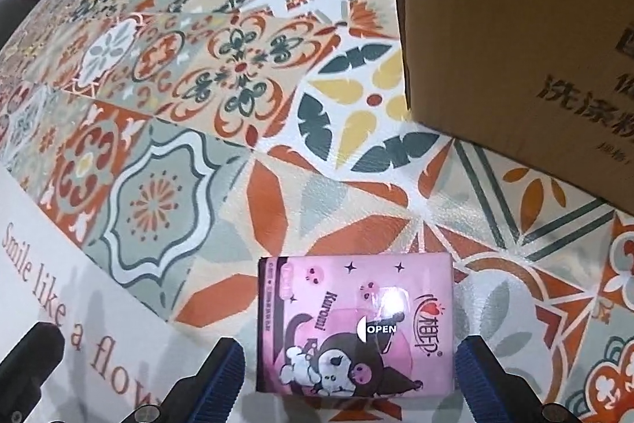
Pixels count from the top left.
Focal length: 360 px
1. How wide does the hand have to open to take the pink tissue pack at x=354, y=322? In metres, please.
The real-world width of the pink tissue pack at x=354, y=322 is close to 0.069 metres.
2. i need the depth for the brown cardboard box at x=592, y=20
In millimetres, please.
Looking through the camera, the brown cardboard box at x=592, y=20 is about 64 millimetres away.
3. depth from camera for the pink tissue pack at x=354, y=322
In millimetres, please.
The estimated depth of the pink tissue pack at x=354, y=322 from the camera is 119 millimetres.
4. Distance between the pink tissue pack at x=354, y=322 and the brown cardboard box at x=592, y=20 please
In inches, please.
The direct distance between the pink tissue pack at x=354, y=322 and the brown cardboard box at x=592, y=20 works out to 4.7 inches.
